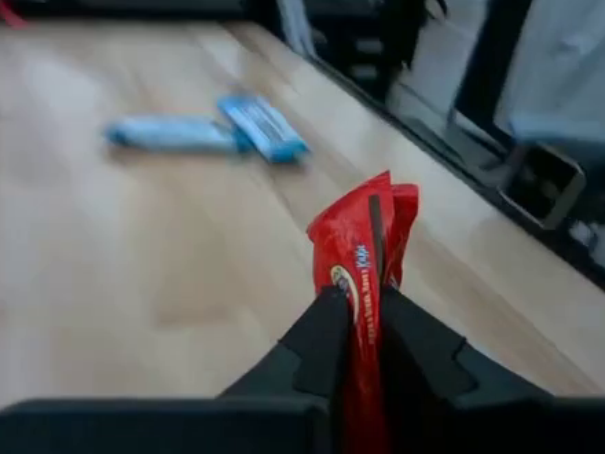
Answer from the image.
Query: I want to know how far point column 585, row 47 is from the camera.
Options: 78.5 cm | 184.7 cm | 120.4 cm
Result: 184.7 cm
Query: I want to know how far point column 586, row 186 is from the camera.
Options: 15.2 cm | 9.4 cm | 24.4 cm | 5.9 cm
Result: 24.4 cm
Query: I want to know how far point column 88, row 373 is from the camera.
Options: 32.9 cm | 4.1 cm | 16.5 cm | 8.3 cm
Result: 16.5 cm
